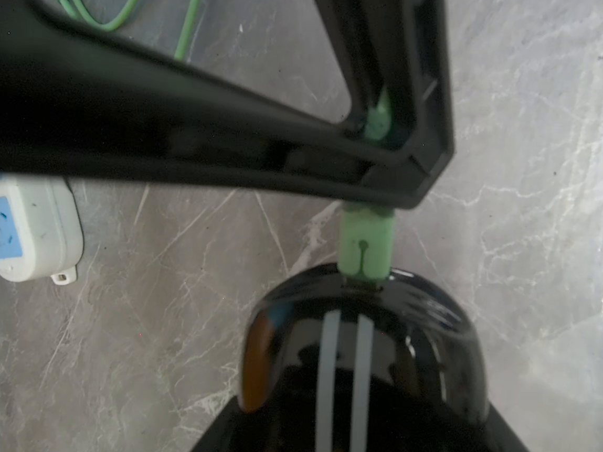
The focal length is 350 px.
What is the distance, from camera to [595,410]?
0.125 metres

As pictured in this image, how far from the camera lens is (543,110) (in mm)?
114

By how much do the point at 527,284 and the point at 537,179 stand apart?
0.039 meters

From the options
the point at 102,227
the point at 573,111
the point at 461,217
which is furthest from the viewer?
the point at 102,227

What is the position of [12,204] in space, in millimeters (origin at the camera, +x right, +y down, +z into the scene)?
(-159, -12, 229)

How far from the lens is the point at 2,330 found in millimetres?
328

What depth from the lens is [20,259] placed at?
23.6 cm

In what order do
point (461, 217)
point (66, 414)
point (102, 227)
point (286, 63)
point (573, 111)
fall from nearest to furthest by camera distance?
point (573, 111), point (461, 217), point (286, 63), point (102, 227), point (66, 414)

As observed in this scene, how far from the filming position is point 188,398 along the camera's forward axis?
0.782 feet

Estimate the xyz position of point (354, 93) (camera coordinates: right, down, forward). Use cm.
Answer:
(1.0, -2.3, 6.4)

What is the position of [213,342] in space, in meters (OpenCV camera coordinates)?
(-0.048, 0.063, 0.218)

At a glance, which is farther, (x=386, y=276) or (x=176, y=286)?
(x=176, y=286)

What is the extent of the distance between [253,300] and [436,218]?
106 mm

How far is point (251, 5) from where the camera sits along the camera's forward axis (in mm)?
162

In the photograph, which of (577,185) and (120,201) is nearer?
(577,185)

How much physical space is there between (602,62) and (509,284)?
0.268 ft

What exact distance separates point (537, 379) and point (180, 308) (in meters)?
0.190

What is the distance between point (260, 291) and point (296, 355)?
0.125m

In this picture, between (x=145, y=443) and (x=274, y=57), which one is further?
(x=145, y=443)

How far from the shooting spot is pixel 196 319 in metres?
0.221

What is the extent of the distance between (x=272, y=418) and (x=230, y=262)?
0.131 metres

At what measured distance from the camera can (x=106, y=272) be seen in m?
0.250

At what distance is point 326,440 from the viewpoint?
6.7 centimetres
